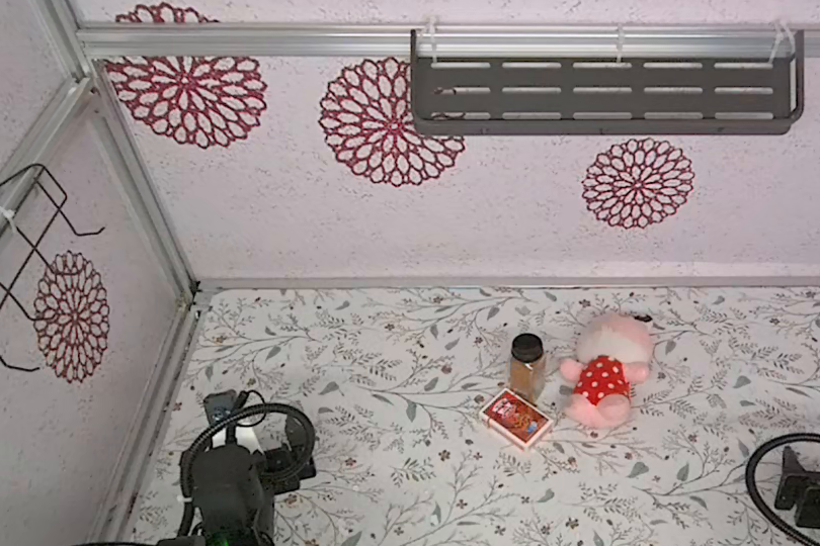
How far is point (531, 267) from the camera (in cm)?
126.1
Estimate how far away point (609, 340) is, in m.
1.067
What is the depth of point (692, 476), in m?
1.009
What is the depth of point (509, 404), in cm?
106.2
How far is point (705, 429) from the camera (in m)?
1.062
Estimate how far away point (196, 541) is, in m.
0.518
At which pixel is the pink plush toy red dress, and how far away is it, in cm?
(616, 354), 106.3 cm
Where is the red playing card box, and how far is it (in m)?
(512, 413), 1.051 m
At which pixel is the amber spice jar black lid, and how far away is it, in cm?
(526, 363), 102.2 cm
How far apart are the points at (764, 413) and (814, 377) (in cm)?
10.7
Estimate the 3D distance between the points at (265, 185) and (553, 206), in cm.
43.8
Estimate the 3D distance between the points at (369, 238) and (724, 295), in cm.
58.4
